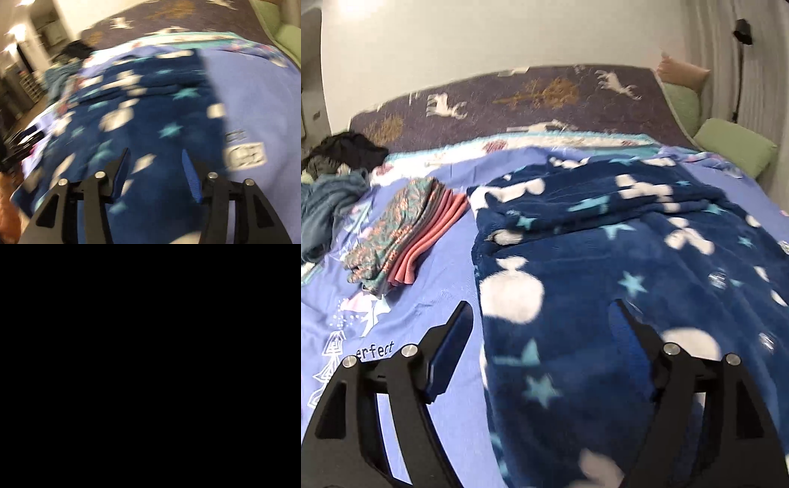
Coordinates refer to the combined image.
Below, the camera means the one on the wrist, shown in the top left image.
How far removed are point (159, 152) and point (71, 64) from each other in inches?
46.25

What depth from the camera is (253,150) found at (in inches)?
5.40

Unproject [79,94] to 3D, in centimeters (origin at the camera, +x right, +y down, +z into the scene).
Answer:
(-22.0, -8.1, 35.0)

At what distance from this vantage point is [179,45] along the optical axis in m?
0.669

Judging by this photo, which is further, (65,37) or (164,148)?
(65,37)

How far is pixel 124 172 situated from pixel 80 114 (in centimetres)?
27.6

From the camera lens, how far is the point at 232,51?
1.138ft

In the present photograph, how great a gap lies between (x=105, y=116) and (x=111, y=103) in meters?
0.043

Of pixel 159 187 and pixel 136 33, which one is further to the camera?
pixel 136 33

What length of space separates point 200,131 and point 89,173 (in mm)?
171

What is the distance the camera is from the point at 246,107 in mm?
186

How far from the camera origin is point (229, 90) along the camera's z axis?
226 mm

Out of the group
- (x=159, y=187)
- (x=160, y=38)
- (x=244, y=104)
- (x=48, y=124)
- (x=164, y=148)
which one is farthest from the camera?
(x=160, y=38)

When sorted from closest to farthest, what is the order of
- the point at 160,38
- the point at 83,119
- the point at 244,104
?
the point at 244,104 < the point at 83,119 < the point at 160,38

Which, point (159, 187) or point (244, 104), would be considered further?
point (244, 104)

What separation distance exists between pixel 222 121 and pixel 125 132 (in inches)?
5.91

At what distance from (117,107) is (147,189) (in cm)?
17.7

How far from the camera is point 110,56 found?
897 millimetres

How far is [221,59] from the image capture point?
12.21 inches

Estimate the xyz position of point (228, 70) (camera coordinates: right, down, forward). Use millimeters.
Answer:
(197, -130, 269)

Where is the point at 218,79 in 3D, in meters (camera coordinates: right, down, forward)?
(0.154, -0.097, 0.258)

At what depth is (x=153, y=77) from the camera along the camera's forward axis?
267mm

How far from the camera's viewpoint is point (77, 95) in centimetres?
35.1
